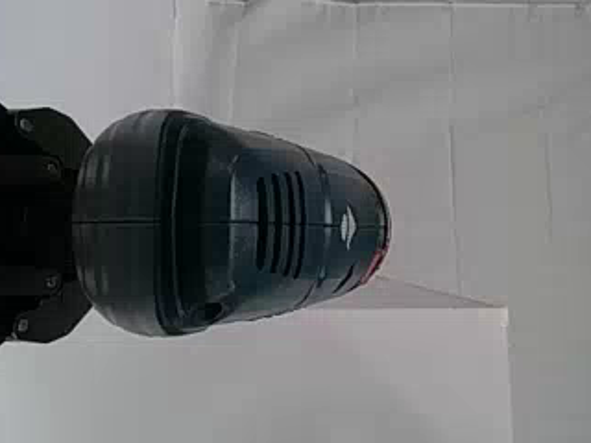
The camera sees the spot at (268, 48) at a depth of 0.941m.
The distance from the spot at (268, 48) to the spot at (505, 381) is 0.853m.
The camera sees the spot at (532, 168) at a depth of 0.952m.
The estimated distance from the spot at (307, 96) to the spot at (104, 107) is 0.451m.
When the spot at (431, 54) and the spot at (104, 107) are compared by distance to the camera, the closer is the spot at (104, 107).
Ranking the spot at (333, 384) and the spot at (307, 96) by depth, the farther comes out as the spot at (307, 96).
